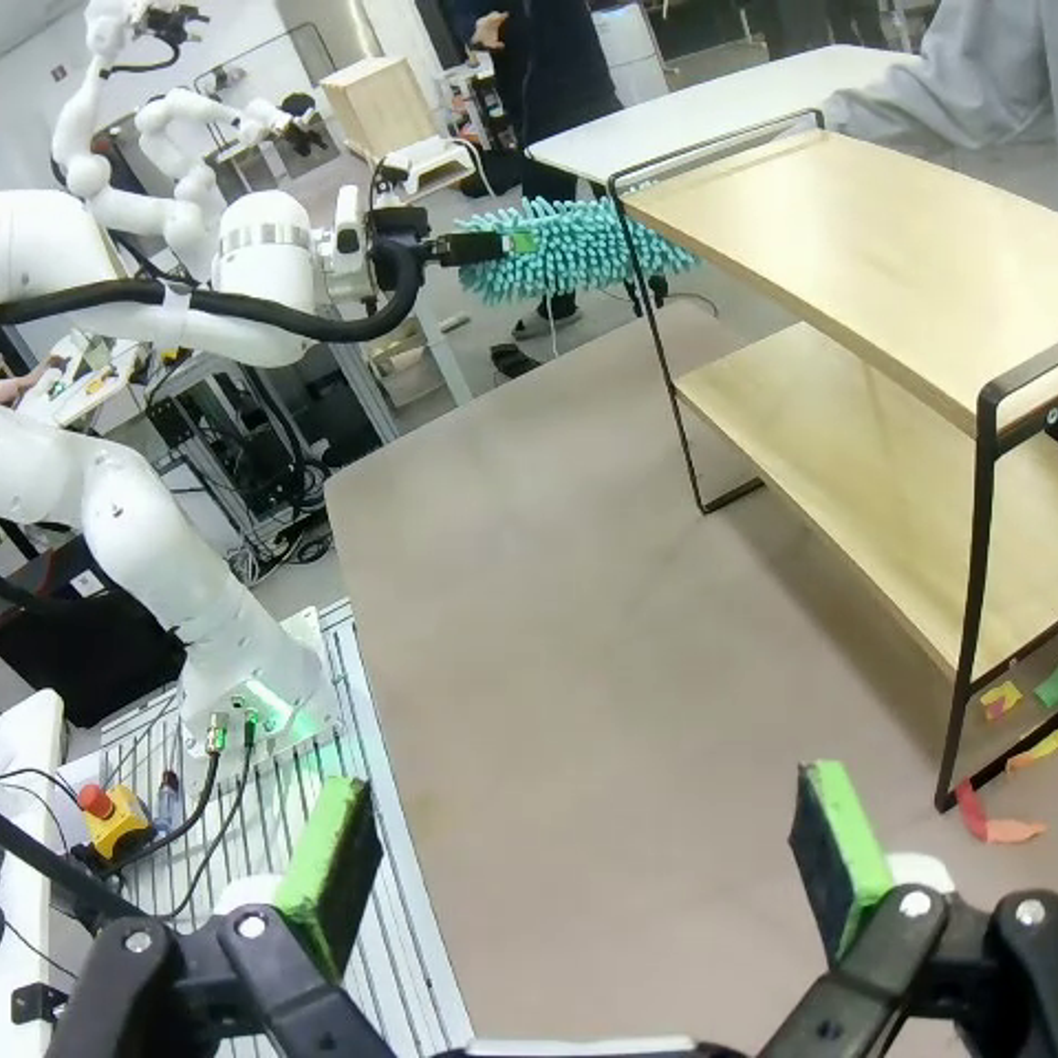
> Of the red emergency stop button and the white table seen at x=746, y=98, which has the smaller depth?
red emergency stop button
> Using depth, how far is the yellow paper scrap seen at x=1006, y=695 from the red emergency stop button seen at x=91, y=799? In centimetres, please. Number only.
101.1
